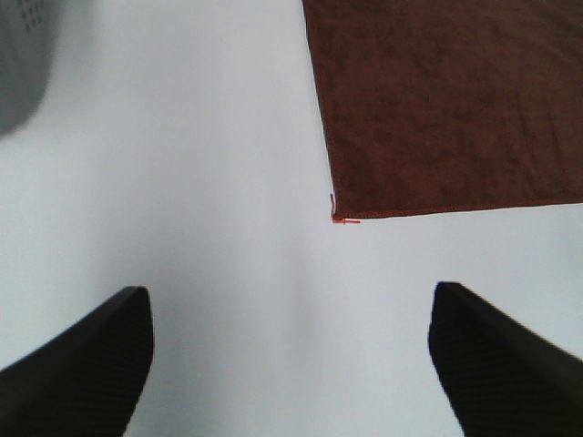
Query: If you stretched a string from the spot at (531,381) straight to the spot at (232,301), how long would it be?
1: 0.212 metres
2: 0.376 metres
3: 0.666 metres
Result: 1
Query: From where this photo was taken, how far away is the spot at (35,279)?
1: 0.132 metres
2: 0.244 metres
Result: 2
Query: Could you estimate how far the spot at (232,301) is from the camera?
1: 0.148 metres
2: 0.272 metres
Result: 2
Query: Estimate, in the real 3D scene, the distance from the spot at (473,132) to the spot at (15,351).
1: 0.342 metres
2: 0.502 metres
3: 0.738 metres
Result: 1
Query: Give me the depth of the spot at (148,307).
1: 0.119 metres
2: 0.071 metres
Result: 1
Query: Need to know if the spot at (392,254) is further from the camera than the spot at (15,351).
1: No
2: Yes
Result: 2
